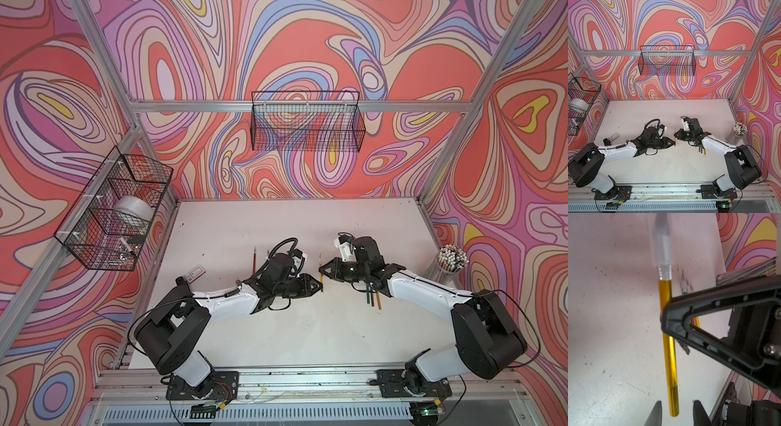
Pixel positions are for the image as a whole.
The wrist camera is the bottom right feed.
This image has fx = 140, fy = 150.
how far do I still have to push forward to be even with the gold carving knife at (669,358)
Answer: 0.7 in
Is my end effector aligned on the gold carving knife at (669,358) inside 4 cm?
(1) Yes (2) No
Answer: (1) Yes
